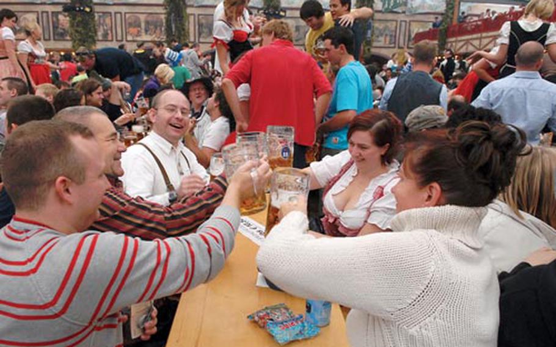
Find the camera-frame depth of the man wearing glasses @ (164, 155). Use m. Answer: 2.397 metres.
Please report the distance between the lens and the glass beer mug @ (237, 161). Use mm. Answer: 1685 millimetres.
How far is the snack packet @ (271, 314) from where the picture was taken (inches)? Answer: 62.7 inches.
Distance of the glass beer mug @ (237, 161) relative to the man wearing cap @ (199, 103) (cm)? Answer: 249.0 centimetres.
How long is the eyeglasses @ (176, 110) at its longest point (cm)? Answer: 14.0 centimetres.
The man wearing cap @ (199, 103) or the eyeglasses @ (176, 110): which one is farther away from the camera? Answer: The man wearing cap.
